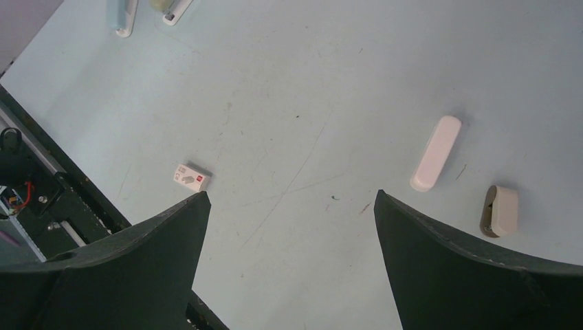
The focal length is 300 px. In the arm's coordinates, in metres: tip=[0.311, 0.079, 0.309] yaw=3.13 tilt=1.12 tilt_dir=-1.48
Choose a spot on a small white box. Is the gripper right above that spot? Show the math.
Small white box: at (189, 177)
Where the gripper would land: (336, 220)
Error right in the image ≈ -0.233 m
Error up in the image ≈ 0.071 m
Image right, in the arm's axes = (cos(yaw), sin(yaw)) = (cos(3.13), sin(3.13)) = (-1.000, 0.012)
Image up, in the arm's axes = (-sin(yaw), cos(yaw)) = (-0.012, -1.000)
Move = error right * image right + error up * image up = -0.233 * (-1.000, 0.012) + 0.071 * (-0.012, -1.000) = (0.232, -0.074) m
New position = tip + move = (0.311, 0.079) + (0.232, -0.074) = (0.543, 0.005) m
Distance to move = sqrt(0.232^2 + (-0.074)^2) = 0.244 m
Lined up (within 0.02 m)? 0.244 >= 0.02, so no
